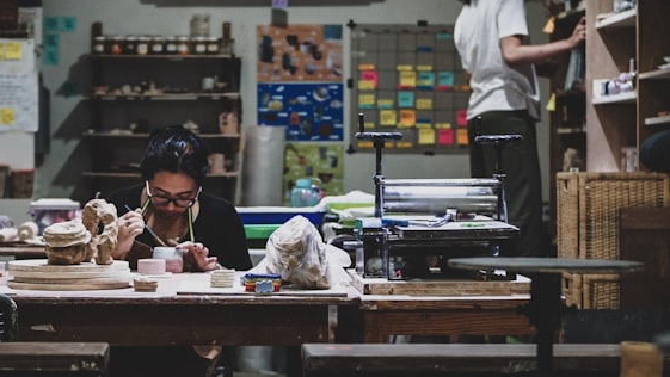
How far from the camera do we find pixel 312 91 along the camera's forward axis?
8.03 meters

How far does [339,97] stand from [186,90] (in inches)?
46.6

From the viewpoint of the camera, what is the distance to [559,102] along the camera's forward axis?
301 inches

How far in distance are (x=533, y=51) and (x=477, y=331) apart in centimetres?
224

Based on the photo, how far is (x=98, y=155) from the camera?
307 inches

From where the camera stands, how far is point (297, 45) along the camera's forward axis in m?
8.00

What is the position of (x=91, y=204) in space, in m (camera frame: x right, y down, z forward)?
(-0.79, 0.05, 3.31)

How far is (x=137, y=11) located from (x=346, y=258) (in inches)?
177

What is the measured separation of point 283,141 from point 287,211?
2335 mm

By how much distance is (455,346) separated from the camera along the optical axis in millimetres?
2684

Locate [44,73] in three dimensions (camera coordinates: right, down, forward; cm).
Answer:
(-225, -90, 789)

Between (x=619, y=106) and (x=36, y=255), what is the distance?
3.76 metres

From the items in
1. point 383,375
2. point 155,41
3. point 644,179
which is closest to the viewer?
point 383,375

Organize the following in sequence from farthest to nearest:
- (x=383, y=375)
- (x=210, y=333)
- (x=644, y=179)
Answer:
(x=644, y=179) > (x=210, y=333) > (x=383, y=375)

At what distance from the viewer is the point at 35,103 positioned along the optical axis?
23.7 feet

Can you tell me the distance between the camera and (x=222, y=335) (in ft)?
9.77

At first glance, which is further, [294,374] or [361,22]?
[361,22]

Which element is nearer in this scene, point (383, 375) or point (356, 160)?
point (383, 375)

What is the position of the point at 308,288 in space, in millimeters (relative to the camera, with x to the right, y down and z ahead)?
(-80, 300, 3118)

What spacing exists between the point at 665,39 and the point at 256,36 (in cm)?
330

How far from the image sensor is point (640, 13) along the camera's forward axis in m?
5.71

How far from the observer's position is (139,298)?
294 centimetres

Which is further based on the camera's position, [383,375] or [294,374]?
[294,374]
